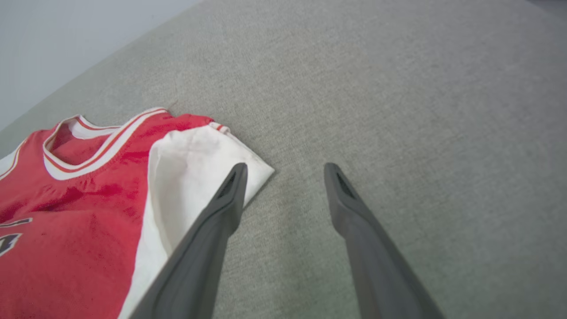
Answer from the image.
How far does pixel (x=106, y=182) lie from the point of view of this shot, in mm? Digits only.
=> 165
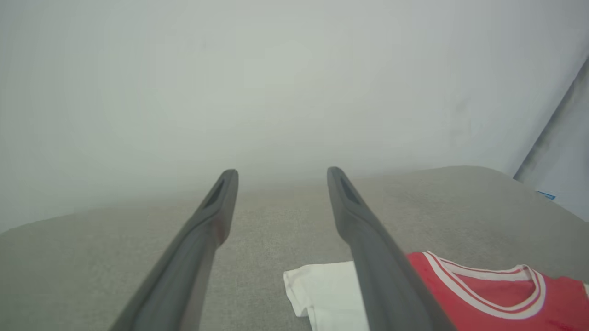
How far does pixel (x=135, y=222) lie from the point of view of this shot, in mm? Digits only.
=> 354
